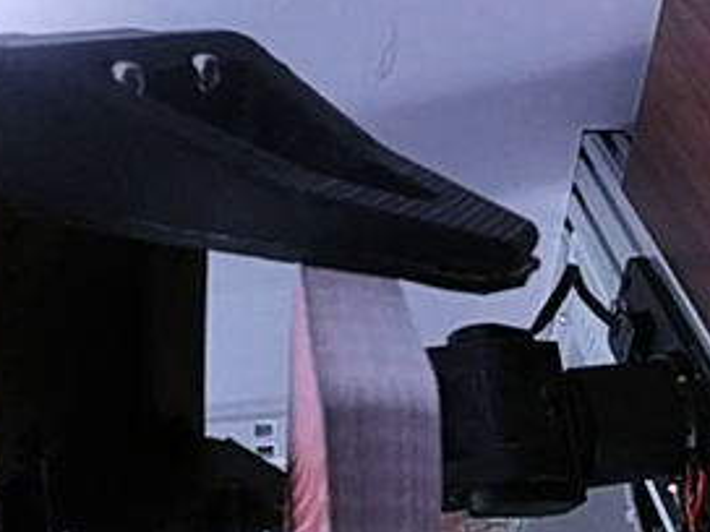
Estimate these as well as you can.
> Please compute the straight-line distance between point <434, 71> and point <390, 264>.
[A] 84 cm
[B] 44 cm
[B] 44 cm
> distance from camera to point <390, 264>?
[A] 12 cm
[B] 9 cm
[A] 12 cm
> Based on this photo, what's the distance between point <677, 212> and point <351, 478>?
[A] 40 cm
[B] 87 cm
[A] 40 cm
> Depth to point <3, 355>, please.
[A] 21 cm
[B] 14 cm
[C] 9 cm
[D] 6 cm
[B] 14 cm
